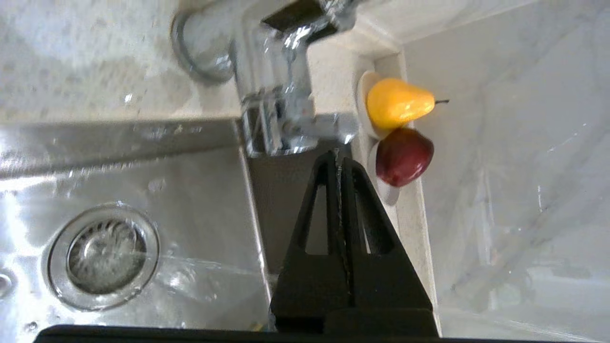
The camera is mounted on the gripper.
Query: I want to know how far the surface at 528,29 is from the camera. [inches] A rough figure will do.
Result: 16
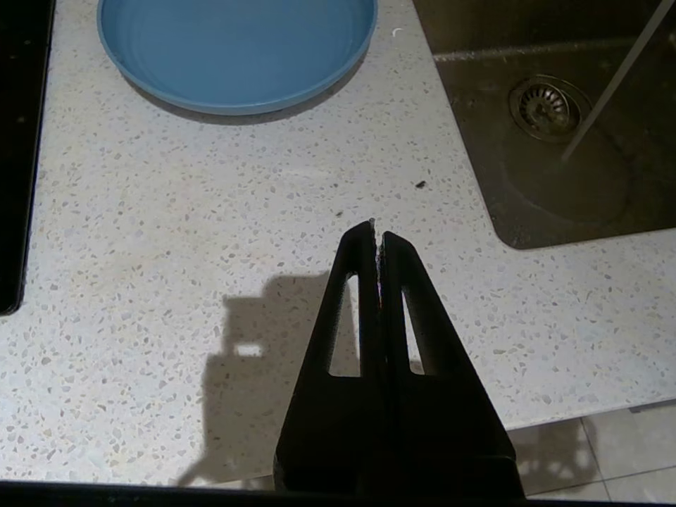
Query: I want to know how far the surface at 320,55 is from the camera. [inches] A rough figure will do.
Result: 13
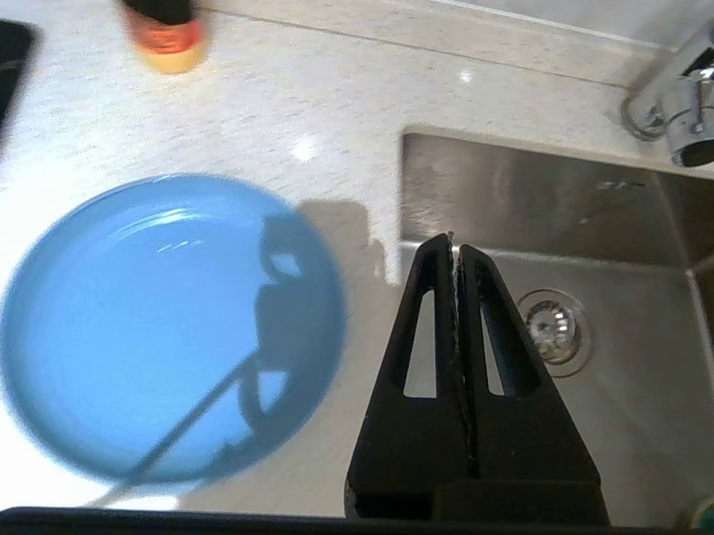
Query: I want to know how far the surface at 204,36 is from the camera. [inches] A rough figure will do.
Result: 16
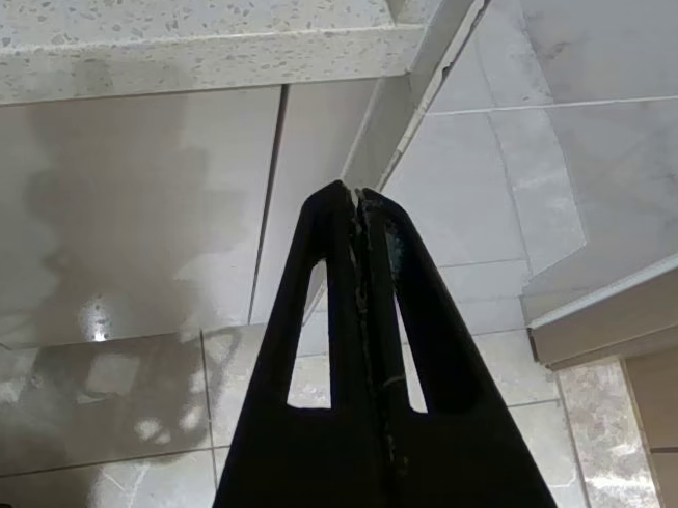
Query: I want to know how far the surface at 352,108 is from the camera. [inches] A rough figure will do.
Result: 15
